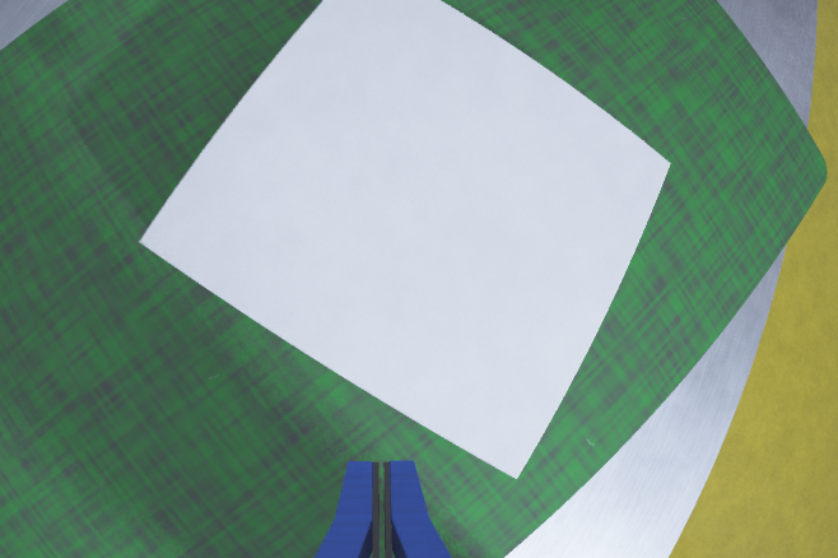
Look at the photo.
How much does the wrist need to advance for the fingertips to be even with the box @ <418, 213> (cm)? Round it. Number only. 11
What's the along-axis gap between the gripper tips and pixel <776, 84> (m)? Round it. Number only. 0.28
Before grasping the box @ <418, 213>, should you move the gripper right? Yes.
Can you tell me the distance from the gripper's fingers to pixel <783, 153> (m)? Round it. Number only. 0.40
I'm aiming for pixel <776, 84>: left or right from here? right
